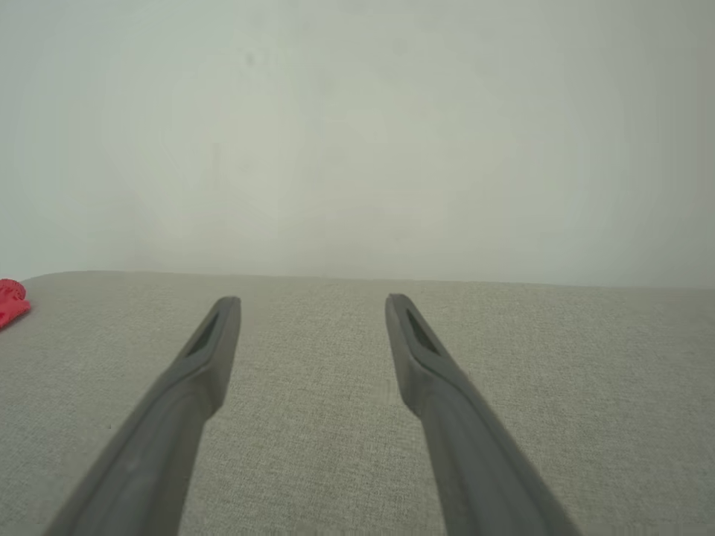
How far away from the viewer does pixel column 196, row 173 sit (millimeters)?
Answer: It's 562 mm away.
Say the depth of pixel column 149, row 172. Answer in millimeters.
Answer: 582 mm, roughly.
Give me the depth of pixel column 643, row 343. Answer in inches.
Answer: Looks like 10.2 in.
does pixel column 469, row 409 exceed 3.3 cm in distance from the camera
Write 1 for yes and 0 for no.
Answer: 1
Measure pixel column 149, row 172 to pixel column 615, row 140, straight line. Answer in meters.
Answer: Looks like 0.648 m.
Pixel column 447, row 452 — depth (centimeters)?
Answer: Roughly 6.7 cm from the viewpoint.
